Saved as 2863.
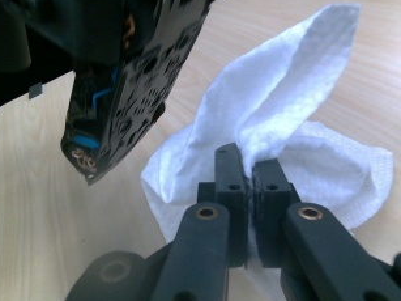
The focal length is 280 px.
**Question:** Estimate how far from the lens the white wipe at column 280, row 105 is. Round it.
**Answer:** Around 11 centimeters.

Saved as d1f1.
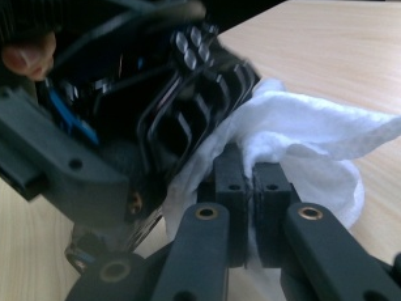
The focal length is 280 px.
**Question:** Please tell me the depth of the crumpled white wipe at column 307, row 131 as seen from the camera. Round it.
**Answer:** Around 12 centimeters.

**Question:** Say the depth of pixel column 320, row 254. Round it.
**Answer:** Around 6 centimeters.

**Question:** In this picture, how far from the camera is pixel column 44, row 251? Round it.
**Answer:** Around 25 centimeters.

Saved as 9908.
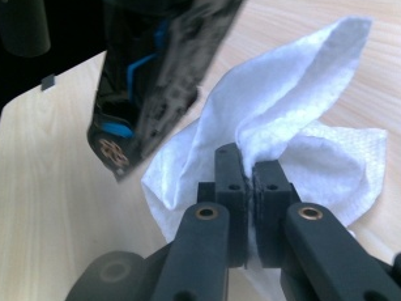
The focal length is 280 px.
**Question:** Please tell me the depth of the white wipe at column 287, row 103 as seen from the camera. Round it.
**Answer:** Around 11 centimeters.

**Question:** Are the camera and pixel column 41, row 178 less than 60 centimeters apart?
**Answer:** Yes.

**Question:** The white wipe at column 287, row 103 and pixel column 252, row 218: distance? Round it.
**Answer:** Around 5 centimeters.

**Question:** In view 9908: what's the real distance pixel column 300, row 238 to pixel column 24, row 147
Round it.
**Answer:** Around 33 centimeters.

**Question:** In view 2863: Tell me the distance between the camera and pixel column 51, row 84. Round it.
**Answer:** Around 46 centimeters.

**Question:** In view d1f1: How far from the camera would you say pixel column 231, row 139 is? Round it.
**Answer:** Around 12 centimeters.

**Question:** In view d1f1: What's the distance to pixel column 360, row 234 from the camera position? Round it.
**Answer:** Around 16 centimeters.

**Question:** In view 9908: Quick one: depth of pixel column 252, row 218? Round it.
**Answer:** Around 8 centimeters.

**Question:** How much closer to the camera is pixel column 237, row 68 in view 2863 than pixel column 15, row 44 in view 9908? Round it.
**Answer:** 6 centimeters.

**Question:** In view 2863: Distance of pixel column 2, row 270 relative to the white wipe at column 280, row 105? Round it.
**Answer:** Around 22 centimeters.

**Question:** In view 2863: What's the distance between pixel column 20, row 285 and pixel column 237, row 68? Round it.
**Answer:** Around 20 centimeters.

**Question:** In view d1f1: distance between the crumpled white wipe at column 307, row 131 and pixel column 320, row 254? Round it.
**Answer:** Around 7 centimeters.

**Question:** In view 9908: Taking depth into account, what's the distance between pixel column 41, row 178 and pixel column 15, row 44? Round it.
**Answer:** Around 14 centimeters.

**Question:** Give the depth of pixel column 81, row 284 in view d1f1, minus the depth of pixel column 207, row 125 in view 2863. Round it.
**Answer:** -4 centimeters.

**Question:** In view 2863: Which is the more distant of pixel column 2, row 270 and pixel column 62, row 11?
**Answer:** Pixel column 2, row 270.

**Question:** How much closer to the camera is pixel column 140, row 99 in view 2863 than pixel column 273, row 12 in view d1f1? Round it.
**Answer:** 40 centimeters.

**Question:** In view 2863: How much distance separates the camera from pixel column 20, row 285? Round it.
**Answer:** Around 19 centimeters.

